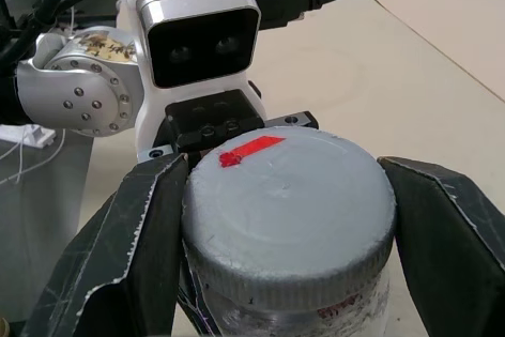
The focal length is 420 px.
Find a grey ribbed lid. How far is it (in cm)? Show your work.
Location: (289, 228)
Edge pixels: (183, 218), (393, 218)
Span in the image = 393 - 183 = 210 px
Real span ~ 4.3 cm
Depth = focal length * real span / span in the image = 420 * 4.3 / 210 = 8.6 cm
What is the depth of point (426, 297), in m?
0.079
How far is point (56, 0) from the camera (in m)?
0.172
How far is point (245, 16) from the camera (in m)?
0.144
